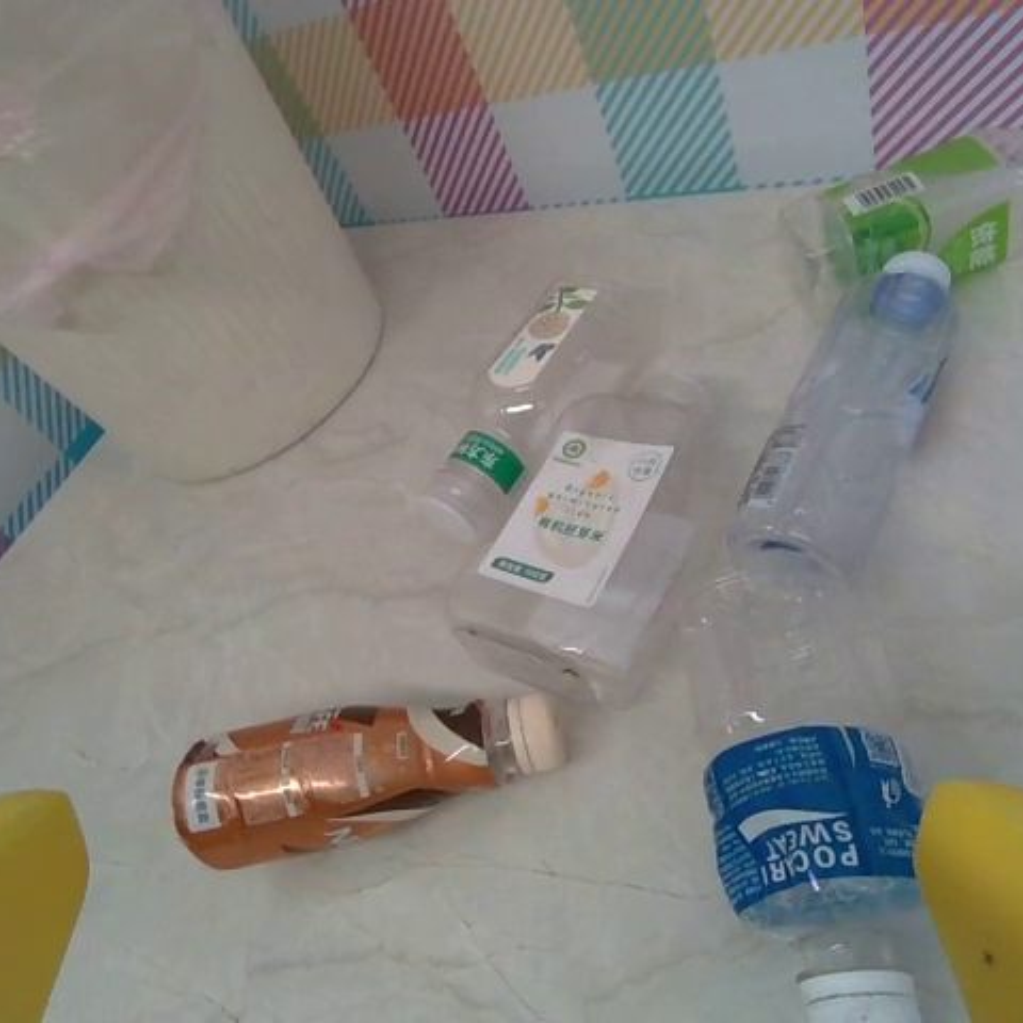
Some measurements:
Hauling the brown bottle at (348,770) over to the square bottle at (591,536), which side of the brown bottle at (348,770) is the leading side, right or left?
right

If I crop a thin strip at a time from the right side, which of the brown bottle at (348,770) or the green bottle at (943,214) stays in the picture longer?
the brown bottle

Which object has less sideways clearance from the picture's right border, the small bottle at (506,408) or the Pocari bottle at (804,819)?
the Pocari bottle

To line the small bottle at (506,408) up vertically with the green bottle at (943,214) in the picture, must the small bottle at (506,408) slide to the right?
yes

